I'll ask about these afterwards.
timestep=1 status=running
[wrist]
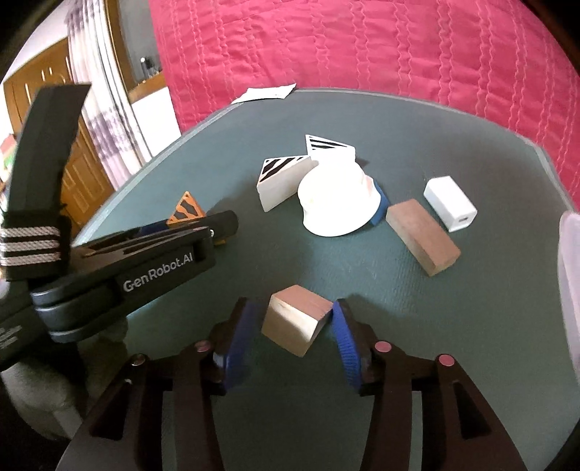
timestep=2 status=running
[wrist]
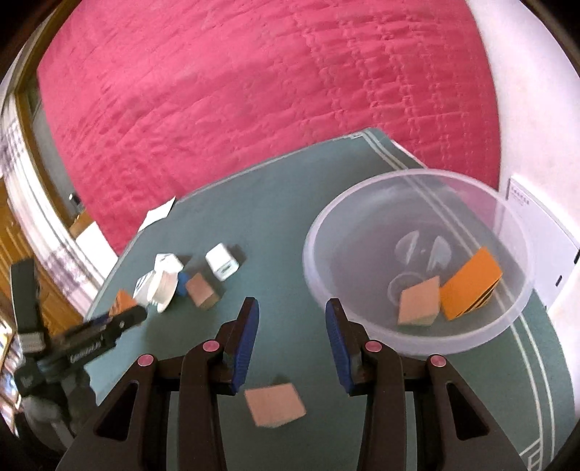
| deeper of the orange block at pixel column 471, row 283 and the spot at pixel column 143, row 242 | spot at pixel column 143, row 242 |
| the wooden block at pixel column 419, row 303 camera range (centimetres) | 14.0 |
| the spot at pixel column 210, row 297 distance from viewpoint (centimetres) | 24.2 |
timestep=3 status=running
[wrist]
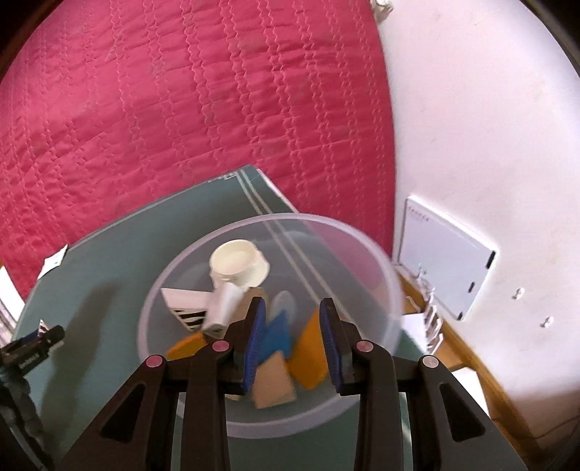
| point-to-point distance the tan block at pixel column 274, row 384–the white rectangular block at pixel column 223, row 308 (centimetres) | 7.4 |
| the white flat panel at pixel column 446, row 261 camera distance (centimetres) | 63.8 |
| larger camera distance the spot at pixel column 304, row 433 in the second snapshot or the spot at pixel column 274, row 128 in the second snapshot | spot at pixel column 274, row 128 in the second snapshot |
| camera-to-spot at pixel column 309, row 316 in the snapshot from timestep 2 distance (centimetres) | 19.3 |
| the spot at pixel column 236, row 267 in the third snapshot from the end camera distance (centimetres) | 16.2 |
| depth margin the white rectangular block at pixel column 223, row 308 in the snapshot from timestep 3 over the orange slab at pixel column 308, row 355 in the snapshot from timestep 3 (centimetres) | 3.2 |
